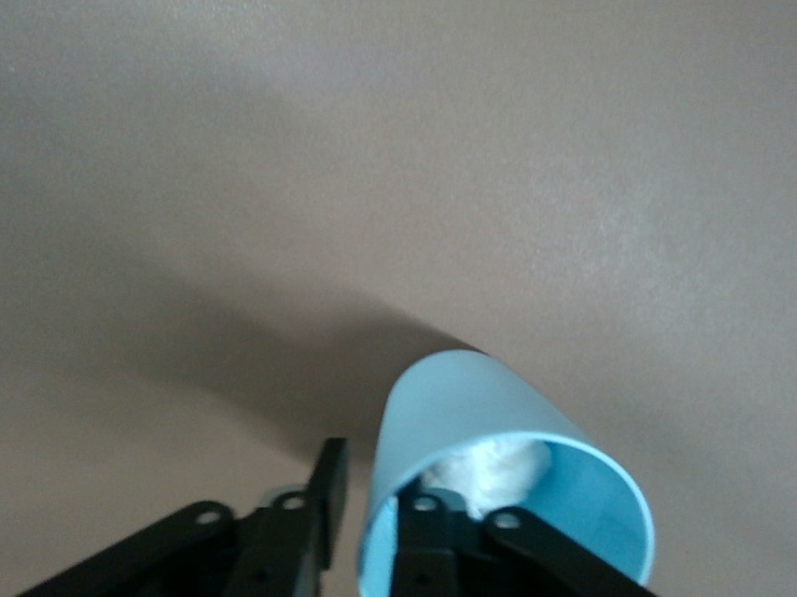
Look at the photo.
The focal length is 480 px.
Estimate the vertical offset, in the end effector's frame, from the end-effector axis to the grey-blue cup at (x=463, y=401).
Options: 35 mm down | 35 mm up

35 mm up

Give the horizontal offset in the image from the fingertips to the grey-blue cup at (x=463, y=401).
Options: 28 mm right | 28 mm left

28 mm right

How much distance separates the camera from the grey-blue cup at (x=463, y=401)?
Options: 894 mm | 484 mm | 262 mm | 142 mm

142 mm

